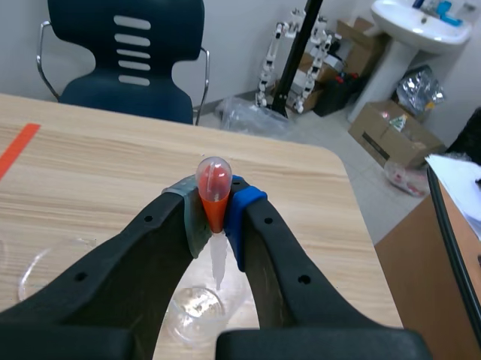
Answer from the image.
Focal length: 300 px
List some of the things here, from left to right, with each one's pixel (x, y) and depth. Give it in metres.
1. orange tape strip: [7, 159], 0.398 m
2. clear petri dish: [48, 264], 0.319 m
3. dark blue chair: [136, 45], 0.973 m
4. clear petri dish: [196, 314], 0.320 m
5. clear plastic cup: [198, 312], 0.322 m
6. clear plastic bag: [237, 115], 1.668 m
7. white humanoid robot: [322, 41], 1.566 m
8. cardboard box: [327, 73], 1.888 m
9. cardboard box: [365, 51], 1.875 m
10. cardboard box: [409, 148], 1.639 m
11. white sink: [409, 25], 1.583 m
12. clear plastic bag: [415, 182], 1.652 m
13. clear plastic bag: [418, 91], 1.886 m
14. white paper sheet: [458, 177], 0.645 m

